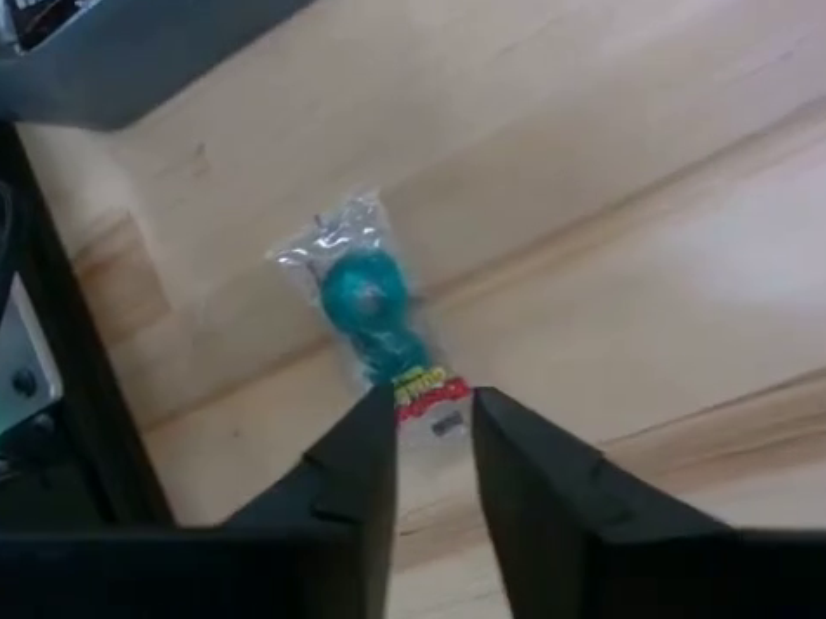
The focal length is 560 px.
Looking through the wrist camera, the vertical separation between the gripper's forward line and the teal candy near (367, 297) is 0.6 cm up.
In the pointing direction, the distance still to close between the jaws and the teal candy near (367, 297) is 5.2 cm.
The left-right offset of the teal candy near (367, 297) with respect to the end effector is 1.5 cm to the left.
